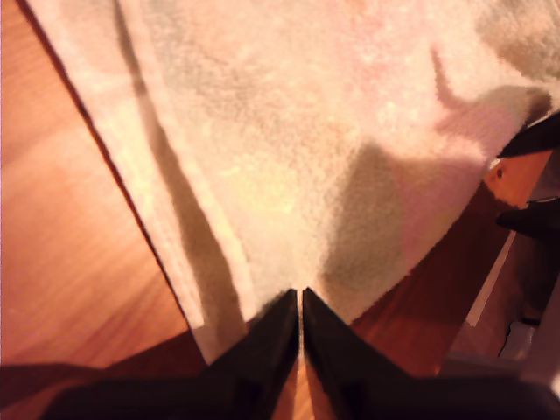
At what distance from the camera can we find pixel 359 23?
0.160 metres

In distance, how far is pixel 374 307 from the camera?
17.1 cm

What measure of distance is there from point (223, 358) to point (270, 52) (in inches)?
3.88

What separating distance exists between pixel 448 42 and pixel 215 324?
0.171m

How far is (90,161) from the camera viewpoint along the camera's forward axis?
10.8 centimetres

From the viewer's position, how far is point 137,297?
0.113m

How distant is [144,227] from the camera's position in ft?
0.373

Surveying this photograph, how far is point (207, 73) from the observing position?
122 millimetres

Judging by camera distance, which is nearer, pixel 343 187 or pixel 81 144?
pixel 81 144

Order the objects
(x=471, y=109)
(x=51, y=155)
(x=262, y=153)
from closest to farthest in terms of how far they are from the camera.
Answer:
(x=51, y=155) < (x=262, y=153) < (x=471, y=109)

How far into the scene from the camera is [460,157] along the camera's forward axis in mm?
180

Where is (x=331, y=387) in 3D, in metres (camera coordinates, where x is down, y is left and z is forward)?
(0.035, -0.009, 0.083)

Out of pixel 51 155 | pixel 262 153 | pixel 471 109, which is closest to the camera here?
pixel 51 155

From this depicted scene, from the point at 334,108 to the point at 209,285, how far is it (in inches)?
3.15

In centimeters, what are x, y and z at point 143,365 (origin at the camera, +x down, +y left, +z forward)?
(4.2, 4.2, 11.3)

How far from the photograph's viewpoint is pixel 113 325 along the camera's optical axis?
0.358 feet

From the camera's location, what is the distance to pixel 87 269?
0.106m

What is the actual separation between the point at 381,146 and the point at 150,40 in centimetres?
9.5

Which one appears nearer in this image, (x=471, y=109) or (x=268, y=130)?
(x=268, y=130)

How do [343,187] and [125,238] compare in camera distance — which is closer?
[125,238]

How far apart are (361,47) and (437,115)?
0.172 ft

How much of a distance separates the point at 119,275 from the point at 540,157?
27.7 centimetres

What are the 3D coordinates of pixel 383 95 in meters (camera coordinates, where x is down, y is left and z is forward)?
(-0.052, -0.040, 0.169)
